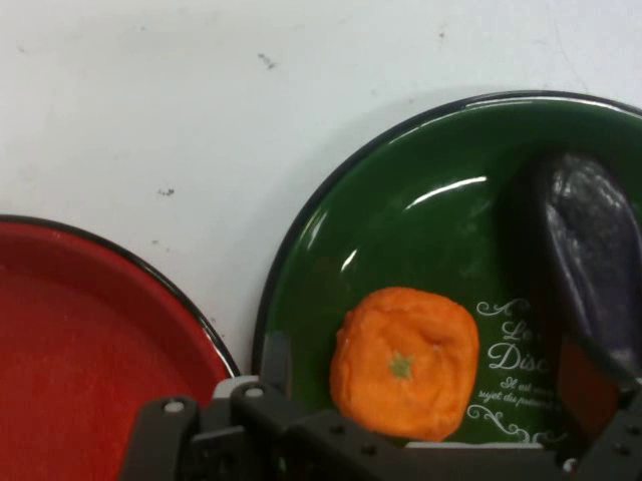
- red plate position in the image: (x=80, y=341)
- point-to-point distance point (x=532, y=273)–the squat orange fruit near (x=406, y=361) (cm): 7.3
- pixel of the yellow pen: not in this picture
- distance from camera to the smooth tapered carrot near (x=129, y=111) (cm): smooth tapered carrot not visible
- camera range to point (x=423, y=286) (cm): 26.8
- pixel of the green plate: (x=400, y=211)
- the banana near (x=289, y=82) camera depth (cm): no banana in view
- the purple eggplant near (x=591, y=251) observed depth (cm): 23.6
